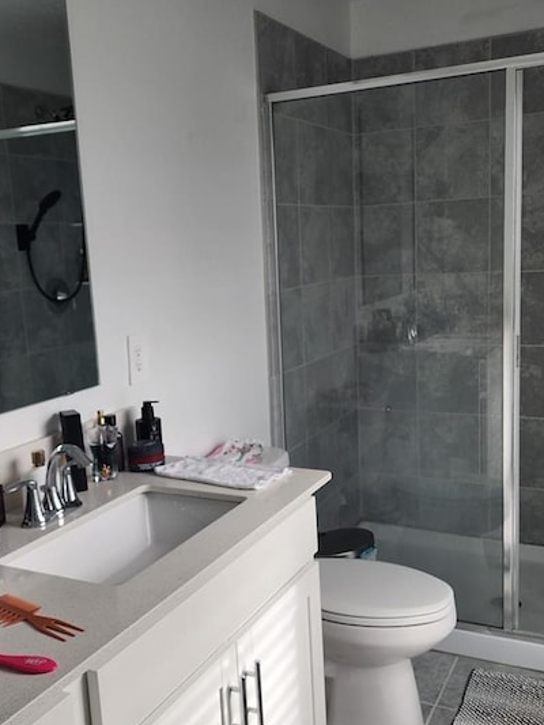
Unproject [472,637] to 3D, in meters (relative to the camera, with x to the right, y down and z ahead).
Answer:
(0.71, 0.97, 2.84)

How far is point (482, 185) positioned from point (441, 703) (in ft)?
5.61

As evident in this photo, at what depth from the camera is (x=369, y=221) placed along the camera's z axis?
315cm

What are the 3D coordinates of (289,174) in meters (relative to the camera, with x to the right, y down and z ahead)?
(0.06, -0.69, 2.98)

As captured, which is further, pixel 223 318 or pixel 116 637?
pixel 223 318

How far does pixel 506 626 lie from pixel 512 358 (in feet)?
3.12

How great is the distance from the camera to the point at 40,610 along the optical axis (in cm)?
127

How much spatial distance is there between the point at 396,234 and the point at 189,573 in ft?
6.42

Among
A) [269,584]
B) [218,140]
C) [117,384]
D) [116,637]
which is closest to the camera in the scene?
[116,637]

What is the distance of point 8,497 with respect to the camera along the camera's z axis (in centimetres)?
175

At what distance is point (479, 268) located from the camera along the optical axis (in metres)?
2.80

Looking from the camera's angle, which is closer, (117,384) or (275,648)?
(275,648)

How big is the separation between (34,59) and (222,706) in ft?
4.77

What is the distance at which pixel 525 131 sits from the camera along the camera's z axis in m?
3.28

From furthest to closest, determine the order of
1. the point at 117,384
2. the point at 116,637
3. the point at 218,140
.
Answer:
1. the point at 218,140
2. the point at 117,384
3. the point at 116,637

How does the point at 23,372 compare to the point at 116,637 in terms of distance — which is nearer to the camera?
the point at 116,637

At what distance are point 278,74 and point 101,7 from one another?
39.7 inches

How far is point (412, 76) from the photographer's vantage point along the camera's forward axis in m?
2.71

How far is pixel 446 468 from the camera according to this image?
3.00m

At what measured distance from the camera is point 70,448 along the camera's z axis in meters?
1.81

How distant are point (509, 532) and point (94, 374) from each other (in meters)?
1.64

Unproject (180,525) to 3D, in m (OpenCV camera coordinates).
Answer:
(-0.22, 0.39, 1.89)

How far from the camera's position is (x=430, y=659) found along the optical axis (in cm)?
285
